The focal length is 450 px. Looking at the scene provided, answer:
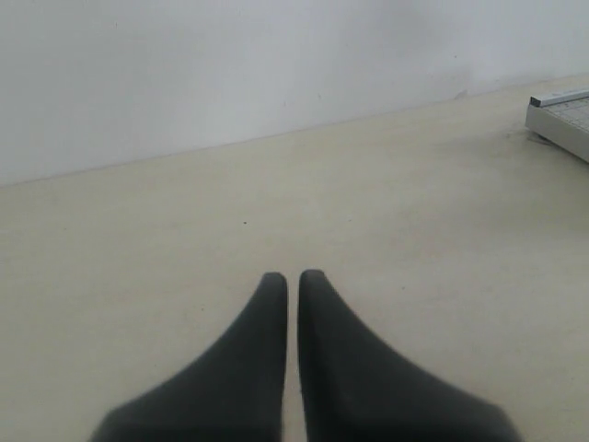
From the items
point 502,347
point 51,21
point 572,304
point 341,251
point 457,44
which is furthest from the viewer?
point 457,44

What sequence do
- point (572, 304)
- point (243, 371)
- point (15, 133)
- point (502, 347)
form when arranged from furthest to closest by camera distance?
point (15, 133), point (572, 304), point (502, 347), point (243, 371)

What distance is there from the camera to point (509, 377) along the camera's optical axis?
29.7cm

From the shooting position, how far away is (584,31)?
0.705 metres

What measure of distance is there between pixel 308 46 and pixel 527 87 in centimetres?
36.6

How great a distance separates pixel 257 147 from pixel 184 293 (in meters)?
0.312

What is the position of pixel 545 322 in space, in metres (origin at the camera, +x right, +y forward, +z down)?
(0.182, 0.330, 0.088)

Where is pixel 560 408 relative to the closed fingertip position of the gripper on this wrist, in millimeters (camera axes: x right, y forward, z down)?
(159, 154, 93)

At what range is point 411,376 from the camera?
0.222 ft

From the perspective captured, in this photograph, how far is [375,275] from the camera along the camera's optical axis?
396mm

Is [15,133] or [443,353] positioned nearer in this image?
[443,353]

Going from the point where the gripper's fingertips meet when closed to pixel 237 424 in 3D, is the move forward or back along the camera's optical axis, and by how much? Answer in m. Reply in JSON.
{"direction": "back", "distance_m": 0.068}

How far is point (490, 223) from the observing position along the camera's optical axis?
1.444 ft

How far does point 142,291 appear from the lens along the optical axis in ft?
1.389

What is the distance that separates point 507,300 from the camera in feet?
1.156

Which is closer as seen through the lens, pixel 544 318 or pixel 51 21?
pixel 544 318

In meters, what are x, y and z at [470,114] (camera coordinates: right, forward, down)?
(0.262, 0.670, -0.126)

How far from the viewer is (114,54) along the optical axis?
23.46 inches

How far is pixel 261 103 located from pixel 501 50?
37.3 centimetres

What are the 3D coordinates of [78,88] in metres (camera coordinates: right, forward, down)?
(-0.286, 0.612, -0.149)

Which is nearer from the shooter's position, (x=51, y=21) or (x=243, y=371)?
(x=243, y=371)

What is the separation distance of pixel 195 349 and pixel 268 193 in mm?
237

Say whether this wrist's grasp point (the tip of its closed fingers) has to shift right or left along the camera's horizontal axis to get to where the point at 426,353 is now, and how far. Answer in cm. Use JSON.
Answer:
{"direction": "right", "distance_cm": 9.3}

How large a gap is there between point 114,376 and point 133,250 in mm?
166

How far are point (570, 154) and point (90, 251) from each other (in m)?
0.552

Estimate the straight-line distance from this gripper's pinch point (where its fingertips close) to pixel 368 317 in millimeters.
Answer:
252

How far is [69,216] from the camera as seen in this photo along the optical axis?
56.9 centimetres
